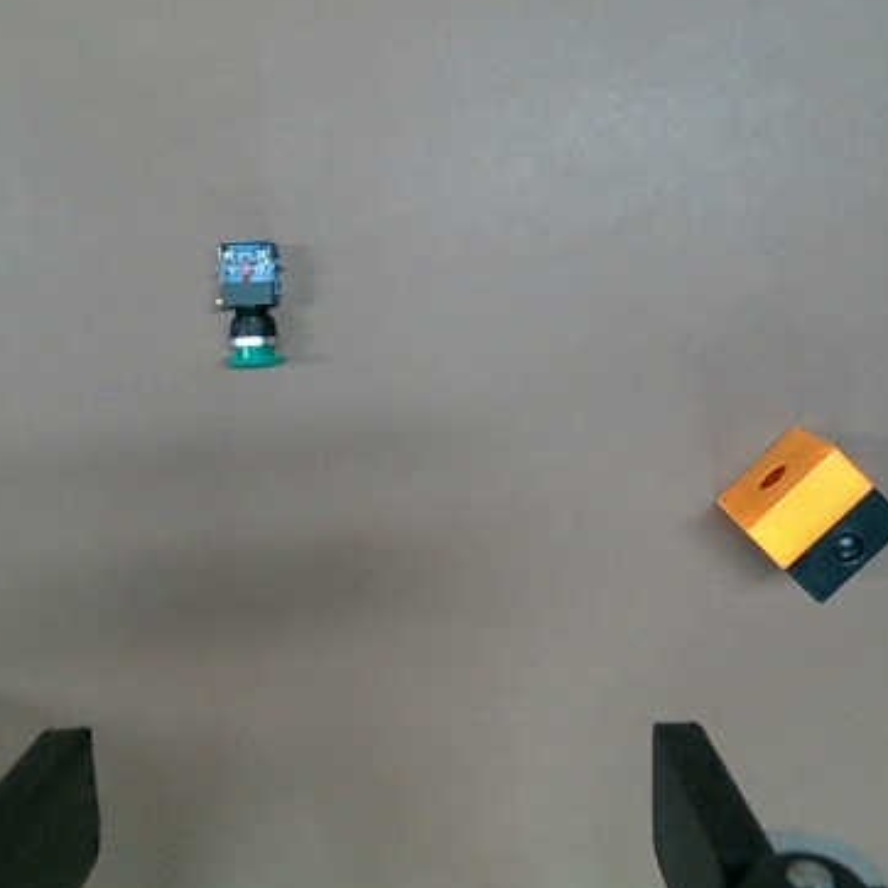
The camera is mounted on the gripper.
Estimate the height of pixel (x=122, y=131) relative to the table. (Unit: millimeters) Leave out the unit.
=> 0
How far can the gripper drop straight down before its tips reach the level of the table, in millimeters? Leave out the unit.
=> 467
